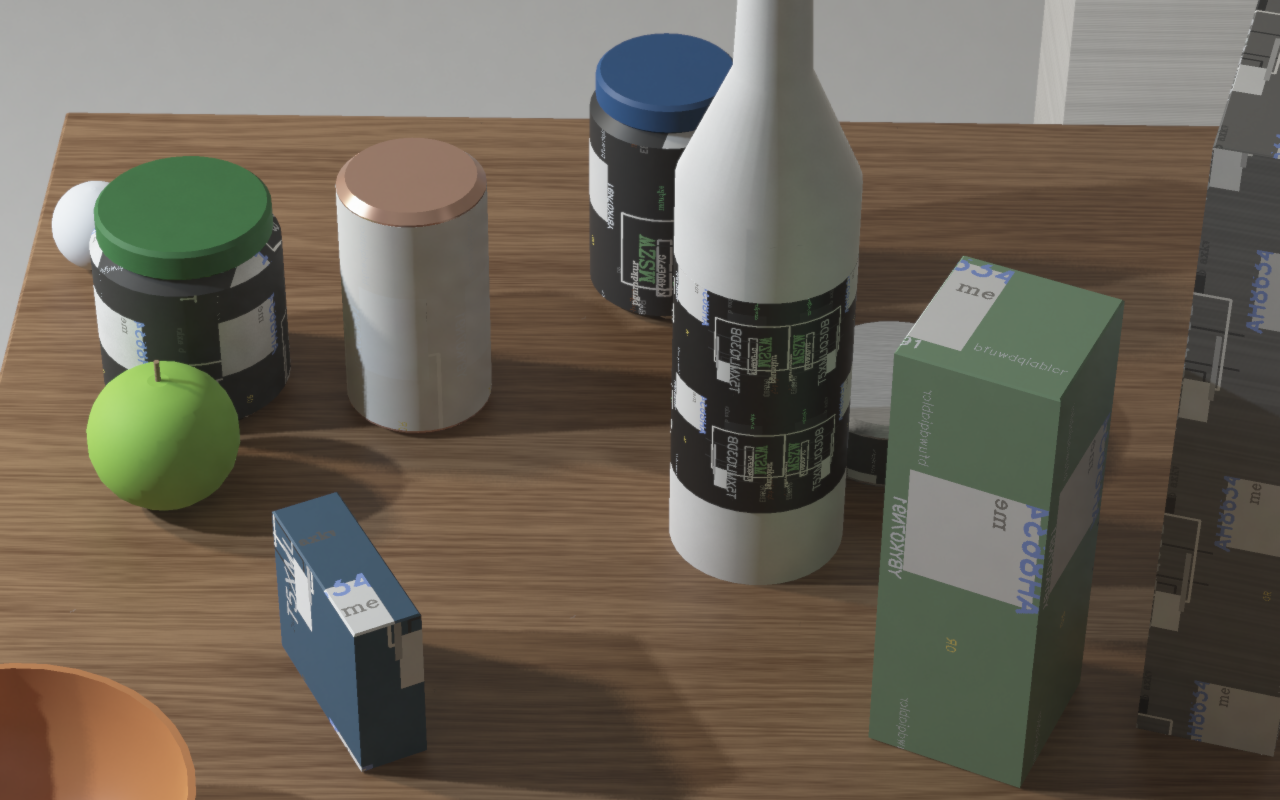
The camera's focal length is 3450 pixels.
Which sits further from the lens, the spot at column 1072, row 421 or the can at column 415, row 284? Looks like the can at column 415, row 284.
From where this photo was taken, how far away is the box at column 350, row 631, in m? I'd estimate 1.35 m.
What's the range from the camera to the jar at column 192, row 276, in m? I'd say 1.51 m.
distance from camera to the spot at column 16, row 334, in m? Roughly 1.62 m.
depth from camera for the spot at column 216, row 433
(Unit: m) About 1.49 m.
